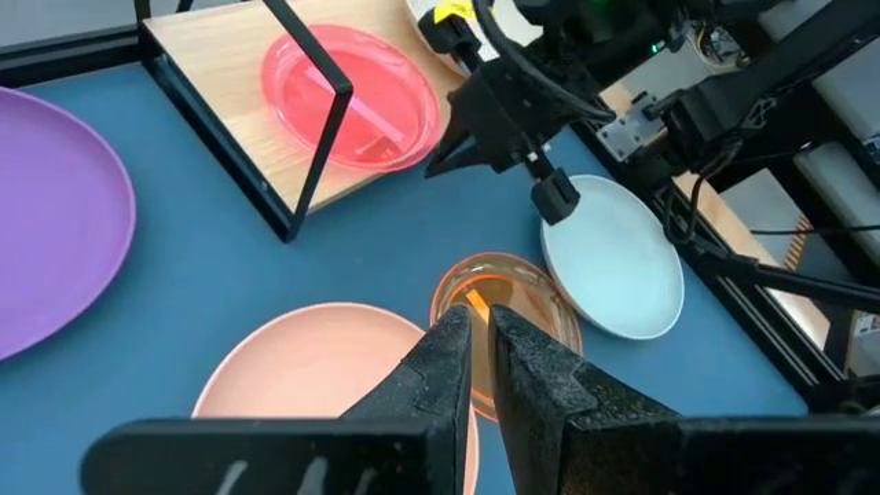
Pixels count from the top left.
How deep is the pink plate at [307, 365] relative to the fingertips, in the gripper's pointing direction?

Approximately 17.9 centimeters

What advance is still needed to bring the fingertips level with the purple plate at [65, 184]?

Approximately 20.2 centimeters

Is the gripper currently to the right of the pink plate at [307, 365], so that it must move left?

Yes

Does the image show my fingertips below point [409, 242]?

Yes

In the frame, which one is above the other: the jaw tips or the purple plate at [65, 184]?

The purple plate at [65, 184]

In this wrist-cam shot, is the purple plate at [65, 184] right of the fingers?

No

